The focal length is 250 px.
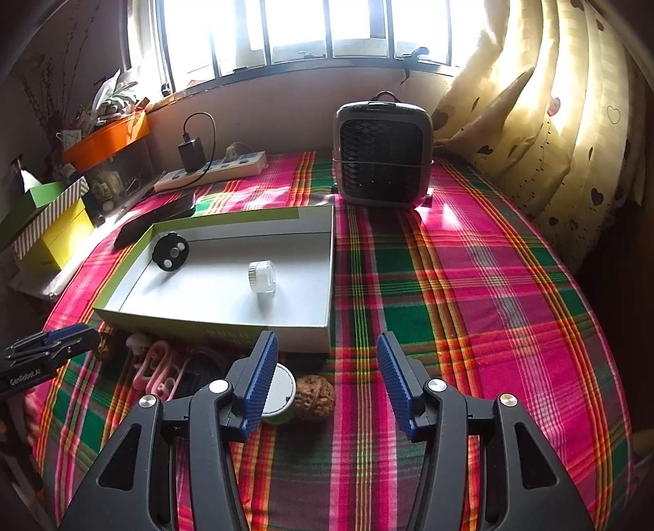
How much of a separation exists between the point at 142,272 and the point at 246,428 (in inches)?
11.25

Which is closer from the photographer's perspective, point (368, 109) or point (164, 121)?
point (368, 109)

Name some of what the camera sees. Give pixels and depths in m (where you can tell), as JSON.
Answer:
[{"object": "white-topped green cap", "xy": [281, 394], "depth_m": 0.128}, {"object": "power strip", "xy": [213, 169], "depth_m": 0.434}, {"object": "small heater", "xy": [383, 151], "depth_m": 0.253}, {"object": "shallow white box", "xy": [213, 327], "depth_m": 0.158}, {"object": "black-and-white disc", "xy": [171, 252], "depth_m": 0.246}, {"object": "curtain", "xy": [552, 122]}]

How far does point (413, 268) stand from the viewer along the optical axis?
23.3 centimetres

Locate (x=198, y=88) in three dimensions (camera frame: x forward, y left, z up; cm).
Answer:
(44.8, 32.0, 46.9)

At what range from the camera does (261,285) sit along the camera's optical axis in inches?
8.05

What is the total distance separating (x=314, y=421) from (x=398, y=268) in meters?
0.156

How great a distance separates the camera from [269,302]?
21.2 centimetres

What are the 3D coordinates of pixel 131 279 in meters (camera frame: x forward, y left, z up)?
(0.236, 0.232, -0.006)

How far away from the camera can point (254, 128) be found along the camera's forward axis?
1.703 ft

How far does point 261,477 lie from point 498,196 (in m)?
0.481

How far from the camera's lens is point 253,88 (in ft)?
1.483

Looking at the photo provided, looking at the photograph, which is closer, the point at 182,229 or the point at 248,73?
the point at 182,229

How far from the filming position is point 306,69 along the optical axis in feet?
1.386

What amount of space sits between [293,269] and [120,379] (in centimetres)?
20.4

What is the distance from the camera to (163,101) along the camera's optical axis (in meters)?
0.459

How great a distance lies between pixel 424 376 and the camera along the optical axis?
0.267 ft

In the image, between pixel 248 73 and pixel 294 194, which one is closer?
pixel 294 194
